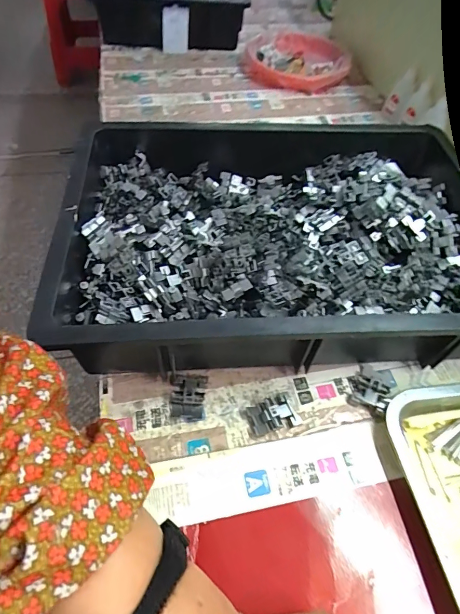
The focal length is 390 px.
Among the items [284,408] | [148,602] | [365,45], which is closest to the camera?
[148,602]

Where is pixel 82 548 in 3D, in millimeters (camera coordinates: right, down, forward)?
(-69, 112, 182)

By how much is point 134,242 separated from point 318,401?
0.246 m

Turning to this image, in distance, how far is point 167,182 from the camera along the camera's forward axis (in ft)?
1.570

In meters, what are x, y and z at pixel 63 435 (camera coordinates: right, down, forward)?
(-0.092, 0.071, 0.215)

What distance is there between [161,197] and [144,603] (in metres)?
0.394

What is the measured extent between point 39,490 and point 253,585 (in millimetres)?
187

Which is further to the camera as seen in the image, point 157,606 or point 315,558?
point 315,558

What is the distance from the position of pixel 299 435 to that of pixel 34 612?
233 millimetres

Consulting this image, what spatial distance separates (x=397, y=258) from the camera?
0.461m

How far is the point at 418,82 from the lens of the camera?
633mm

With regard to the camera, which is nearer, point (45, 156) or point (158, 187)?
point (158, 187)

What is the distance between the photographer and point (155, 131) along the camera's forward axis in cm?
49.3

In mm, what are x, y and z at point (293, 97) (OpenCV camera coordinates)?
(119, -393, 735)

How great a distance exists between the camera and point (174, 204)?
0.478 metres

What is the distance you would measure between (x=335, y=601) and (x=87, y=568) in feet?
0.619

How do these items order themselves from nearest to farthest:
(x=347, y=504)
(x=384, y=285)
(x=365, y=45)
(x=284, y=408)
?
(x=347, y=504), (x=284, y=408), (x=384, y=285), (x=365, y=45)

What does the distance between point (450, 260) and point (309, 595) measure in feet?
1.165

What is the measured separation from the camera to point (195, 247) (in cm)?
40.5

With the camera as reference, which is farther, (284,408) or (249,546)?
(284,408)

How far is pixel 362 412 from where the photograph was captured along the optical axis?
1.202ft

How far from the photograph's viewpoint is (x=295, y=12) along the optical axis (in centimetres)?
99.3

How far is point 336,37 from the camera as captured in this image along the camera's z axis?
0.895 meters
